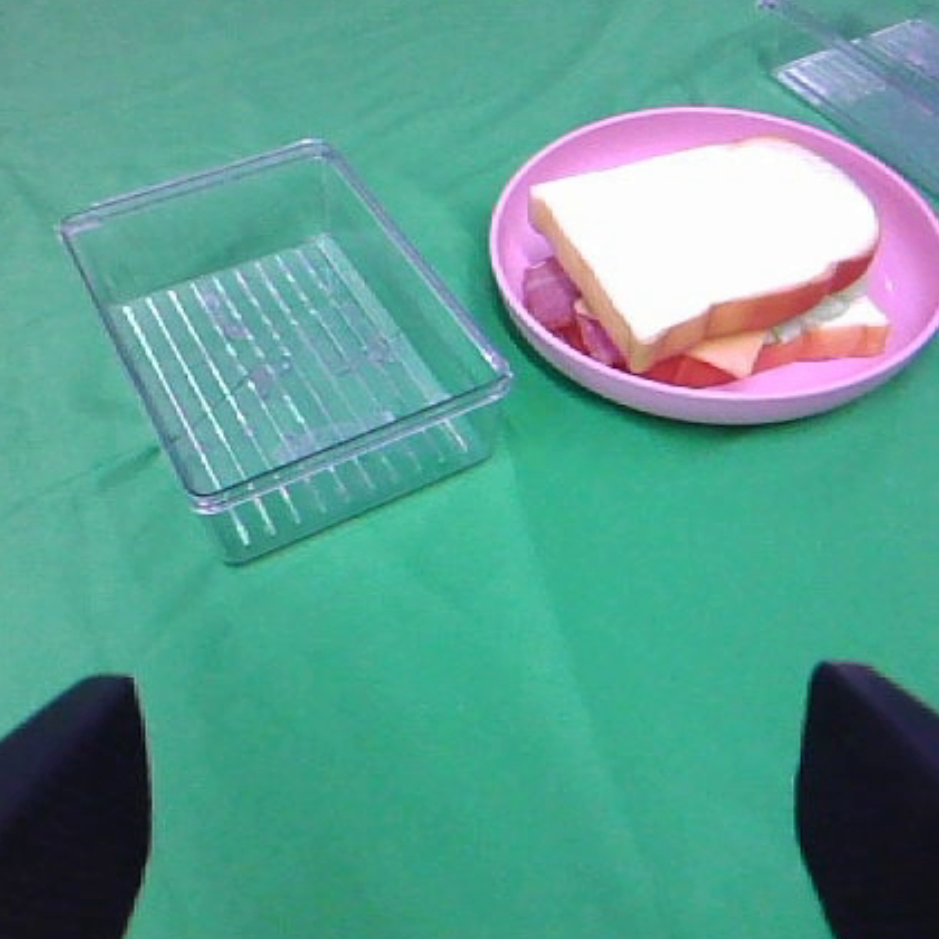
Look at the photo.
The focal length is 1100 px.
The lateral shift required before the jaws line up with the bread slice at (705, 242) is 11.1 cm to the right.
The axial distance from the jaws to the bread slice at (705, 242) is 39.2 cm.
